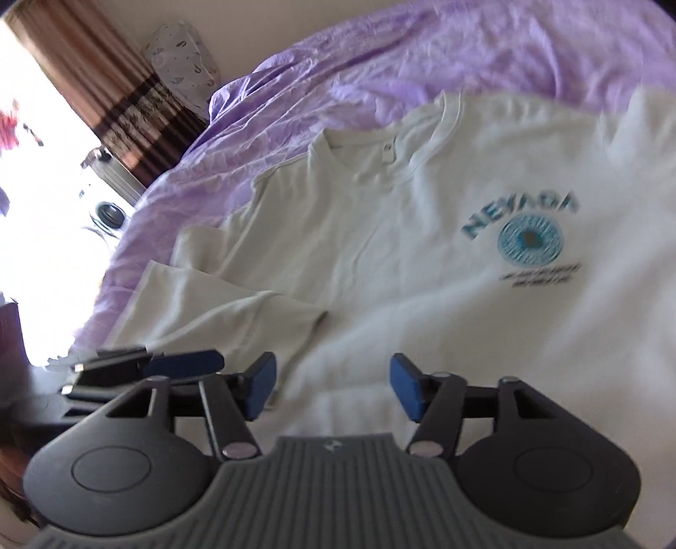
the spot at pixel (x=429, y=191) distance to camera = 26.0 cm
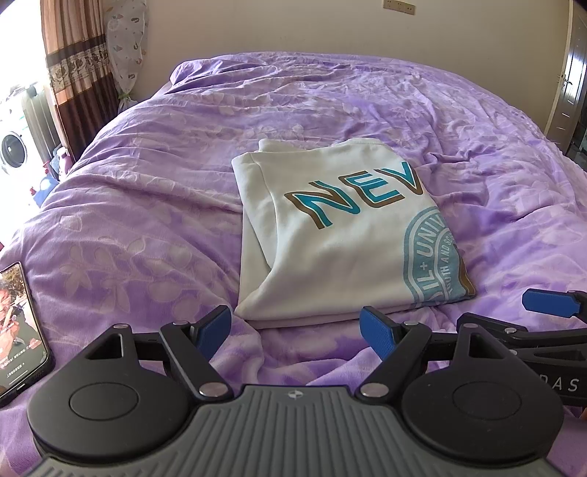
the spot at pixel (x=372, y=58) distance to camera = 106.3 cm
